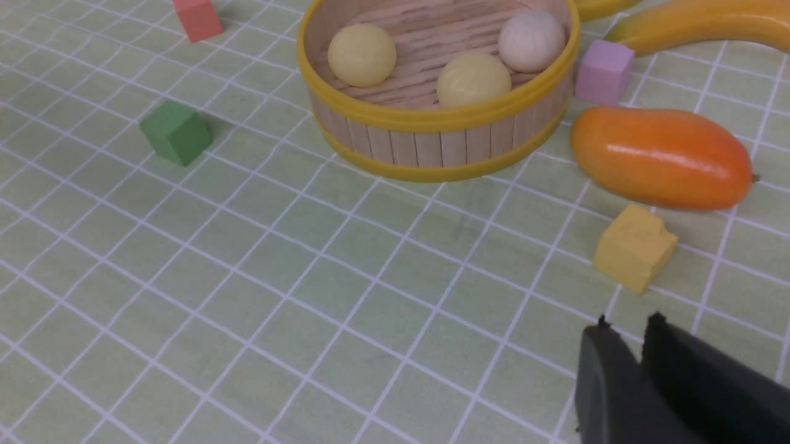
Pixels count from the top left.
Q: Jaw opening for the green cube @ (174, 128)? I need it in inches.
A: 1.9 inches
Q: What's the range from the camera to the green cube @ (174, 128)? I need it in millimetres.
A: About 446 millimetres from the camera.
